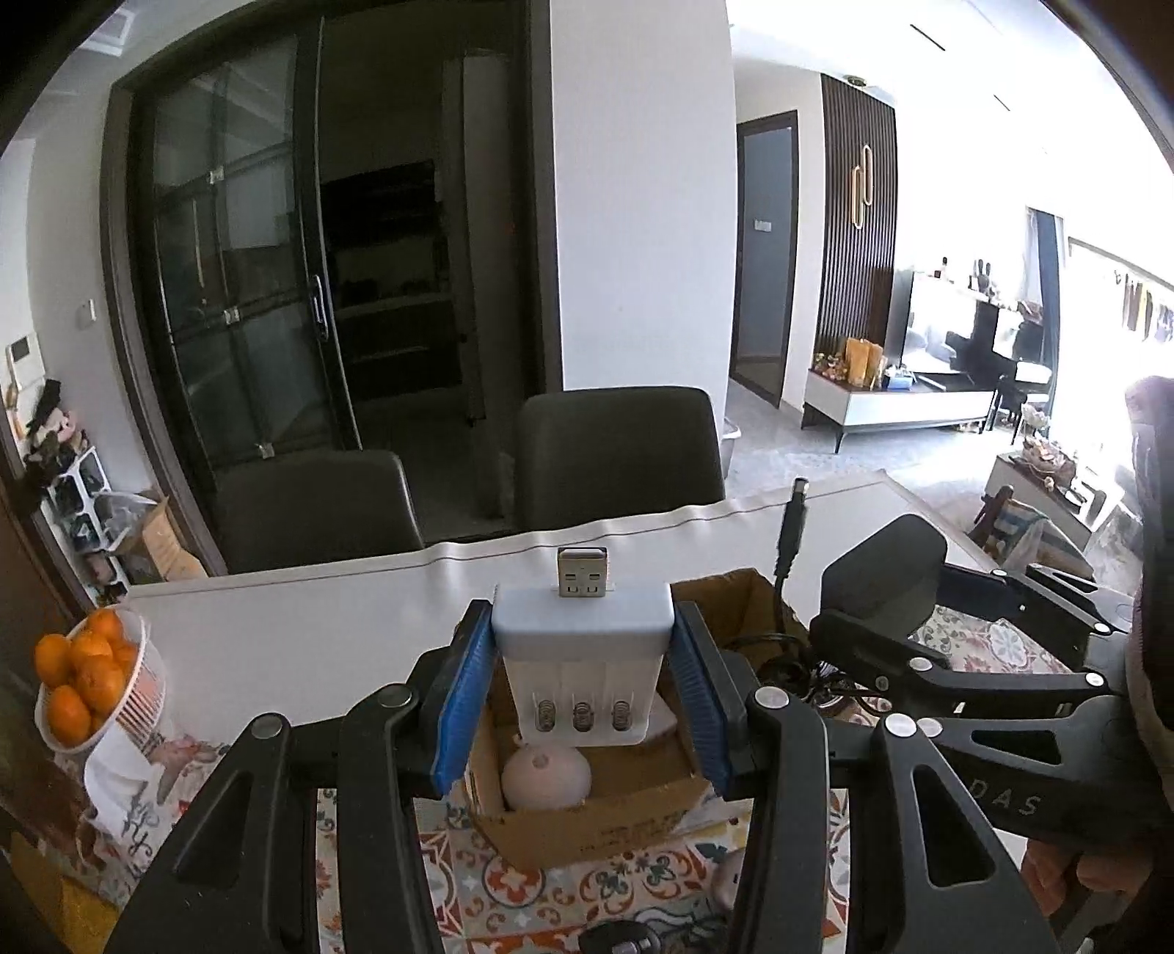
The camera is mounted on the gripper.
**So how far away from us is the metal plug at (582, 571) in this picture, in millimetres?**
112 mm

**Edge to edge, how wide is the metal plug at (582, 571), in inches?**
0.5 in

